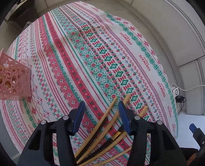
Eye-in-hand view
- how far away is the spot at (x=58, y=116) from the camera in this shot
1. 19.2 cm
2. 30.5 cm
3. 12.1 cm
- 3.
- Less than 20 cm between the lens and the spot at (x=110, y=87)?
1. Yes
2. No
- 1.
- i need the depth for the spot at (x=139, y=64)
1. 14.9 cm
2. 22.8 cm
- 1.
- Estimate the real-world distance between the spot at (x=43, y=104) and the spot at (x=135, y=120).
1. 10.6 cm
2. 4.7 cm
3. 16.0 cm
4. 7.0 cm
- 3.
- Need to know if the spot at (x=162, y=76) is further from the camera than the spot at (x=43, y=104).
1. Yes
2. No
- 1.
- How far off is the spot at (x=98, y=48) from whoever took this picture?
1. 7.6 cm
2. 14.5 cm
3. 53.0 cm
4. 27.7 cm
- 2.
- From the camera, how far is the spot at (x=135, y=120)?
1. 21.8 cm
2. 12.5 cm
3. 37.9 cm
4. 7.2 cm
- 4.
